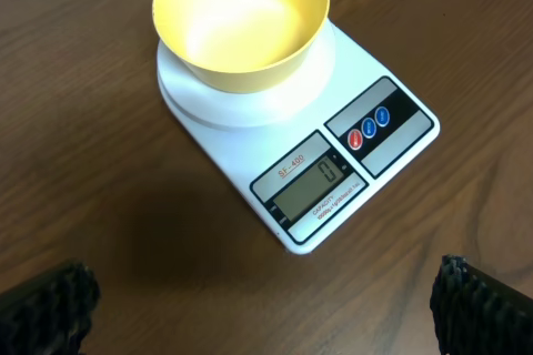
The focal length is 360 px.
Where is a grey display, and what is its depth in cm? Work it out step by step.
Location: (322, 176)
Endpoints: (282, 210), (334, 165)
Apparent size = √((334 - 282)² + (210 - 165)²) = 69 px
Actual size ≈ 5.0 cm
Distance = focal length · actual size / apparent size = 360 · 5.0 / 69 = 26.1 cm
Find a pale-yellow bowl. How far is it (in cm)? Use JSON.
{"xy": [240, 4], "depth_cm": 28.9}
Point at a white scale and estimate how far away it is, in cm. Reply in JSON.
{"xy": [310, 140], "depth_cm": 26.7}
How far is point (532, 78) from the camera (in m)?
0.304
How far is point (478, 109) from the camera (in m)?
0.295
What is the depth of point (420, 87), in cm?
30.5
